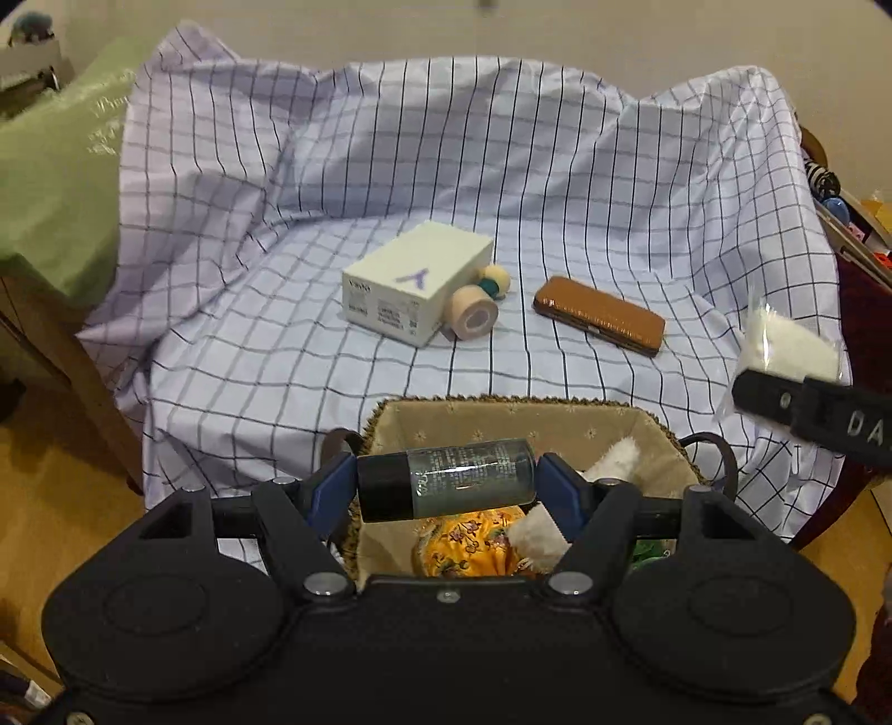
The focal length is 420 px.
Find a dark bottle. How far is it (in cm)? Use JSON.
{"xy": [446, 486], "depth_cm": 13.9}
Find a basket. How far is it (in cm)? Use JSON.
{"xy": [658, 429], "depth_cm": 30.9}
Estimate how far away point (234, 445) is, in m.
0.305
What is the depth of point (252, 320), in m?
0.392
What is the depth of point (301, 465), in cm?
31.2
